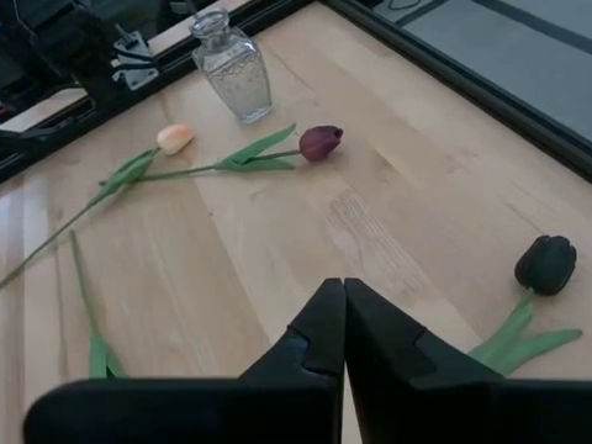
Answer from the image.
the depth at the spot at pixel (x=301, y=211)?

40.7 centimetres

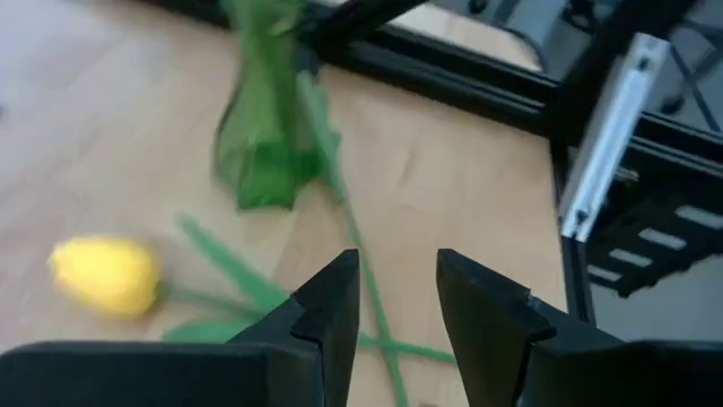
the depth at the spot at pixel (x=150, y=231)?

21.1 centimetres

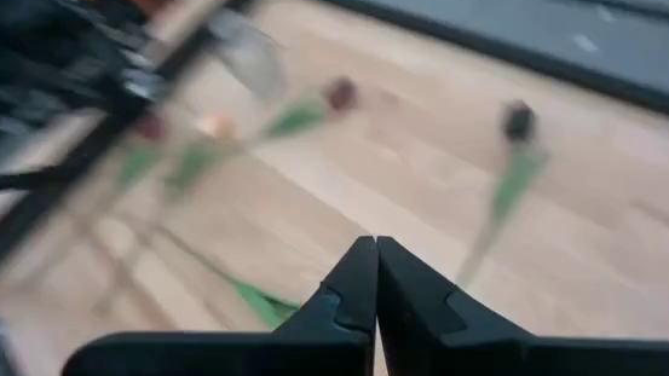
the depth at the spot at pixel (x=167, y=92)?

70.8 centimetres

